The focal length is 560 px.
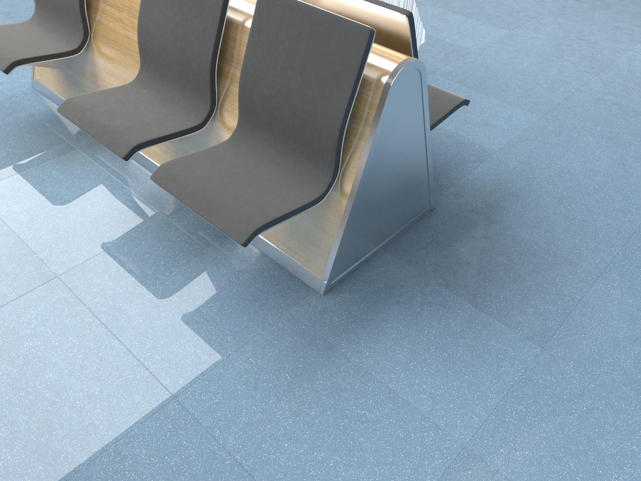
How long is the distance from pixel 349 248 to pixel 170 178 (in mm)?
681

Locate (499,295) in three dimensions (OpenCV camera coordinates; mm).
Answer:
(669, 207, 2078)

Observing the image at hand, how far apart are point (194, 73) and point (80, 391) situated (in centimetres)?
124

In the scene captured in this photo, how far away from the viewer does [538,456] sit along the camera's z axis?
5.30ft

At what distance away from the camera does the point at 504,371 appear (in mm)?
1828

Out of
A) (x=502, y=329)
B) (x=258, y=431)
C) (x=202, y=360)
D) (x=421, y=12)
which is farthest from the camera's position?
(x=421, y=12)

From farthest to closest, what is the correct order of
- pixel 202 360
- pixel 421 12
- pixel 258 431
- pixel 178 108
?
pixel 421 12 → pixel 178 108 → pixel 202 360 → pixel 258 431

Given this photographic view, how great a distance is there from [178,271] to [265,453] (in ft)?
2.68

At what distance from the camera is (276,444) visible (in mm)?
1616

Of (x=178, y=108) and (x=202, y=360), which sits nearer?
(x=202, y=360)

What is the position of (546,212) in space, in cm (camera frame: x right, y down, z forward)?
(100, -13, 246)

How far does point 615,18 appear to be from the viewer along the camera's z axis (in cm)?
424

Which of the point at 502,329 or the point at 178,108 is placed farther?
the point at 178,108

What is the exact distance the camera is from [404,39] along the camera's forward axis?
1.84 meters

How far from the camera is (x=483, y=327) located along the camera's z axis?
6.44 feet

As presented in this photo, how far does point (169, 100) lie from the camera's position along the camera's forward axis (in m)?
2.31

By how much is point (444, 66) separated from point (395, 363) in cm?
234

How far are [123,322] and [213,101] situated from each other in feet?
3.00

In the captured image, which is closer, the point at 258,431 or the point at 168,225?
the point at 258,431

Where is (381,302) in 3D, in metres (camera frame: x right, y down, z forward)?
(0.22, 0.23, 2.04)

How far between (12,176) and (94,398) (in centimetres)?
133

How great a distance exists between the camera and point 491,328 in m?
1.96

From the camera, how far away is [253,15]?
1.92m
